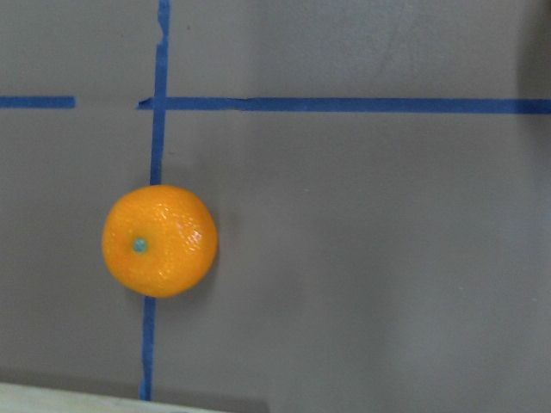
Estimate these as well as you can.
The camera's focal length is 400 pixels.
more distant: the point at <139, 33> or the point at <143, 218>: the point at <139, 33>
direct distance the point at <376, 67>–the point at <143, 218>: 19.0 cm
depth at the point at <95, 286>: 31.8 cm
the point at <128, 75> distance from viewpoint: 31.1 cm
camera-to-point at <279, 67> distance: 29.2 cm
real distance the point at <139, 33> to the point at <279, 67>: 11.5 cm
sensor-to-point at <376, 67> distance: 28.1 cm
